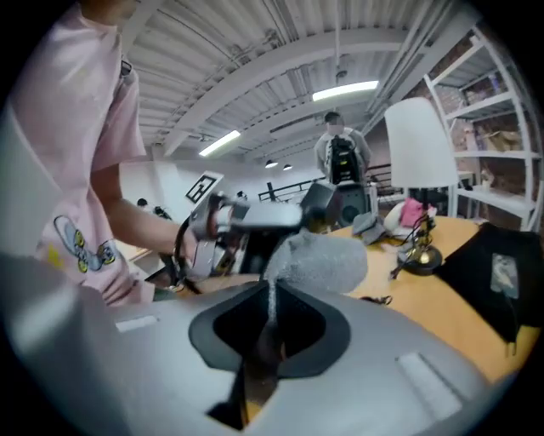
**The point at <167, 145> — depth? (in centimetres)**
The camera is 228.9 centimetres from the point at <167, 145>.

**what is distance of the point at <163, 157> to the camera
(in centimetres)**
Somewhere near 239.6 centimetres.

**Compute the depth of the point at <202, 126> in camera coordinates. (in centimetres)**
It's roughly 247.9 centimetres from the lens.

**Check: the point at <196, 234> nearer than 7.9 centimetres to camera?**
Nope

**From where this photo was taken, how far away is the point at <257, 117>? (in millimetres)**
Estimated at 2933 millimetres.

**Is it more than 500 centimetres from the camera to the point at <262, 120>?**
Nope

